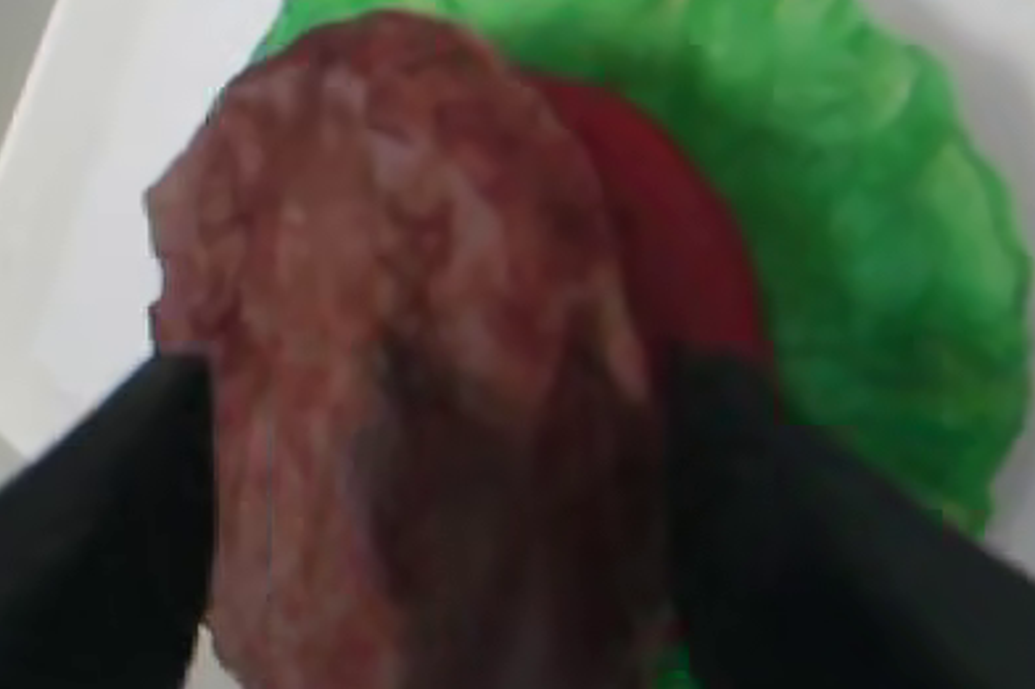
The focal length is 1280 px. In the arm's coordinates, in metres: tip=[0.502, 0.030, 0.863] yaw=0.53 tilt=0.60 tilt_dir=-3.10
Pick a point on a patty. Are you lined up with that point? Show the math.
Patty: at (407, 505)
Where the gripper would land if it went straight down: (438, 437)
Gap right in the image ≈ 0.005 m, ignoring height (the point only appears left of the landing spot because of the viewpoint)
Gap up in the image ≈ -0.002 m
Image right, in the arm's axes = (cos(yaw), sin(yaw)) = (cos(0.53), sin(0.53)) = (0.863, 0.506)
Image up, in the arm's axes = (-sin(yaw), cos(yaw)) = (-0.506, 0.863)
Move = gap right × image right + gap up × image up = 0.005 × (0.863, 0.506) + (-0.002) × (-0.506, 0.863) = (0.005, 0.001) m
New position = tip + move = (0.502, 0.030) + (0.005, 0.001) = (0.507, 0.031) m
Distance to move = √(0.005² + 0.001²) = 0.005 m
Lined up (within 0.02 m)? 0.005 < 0.02, so yes
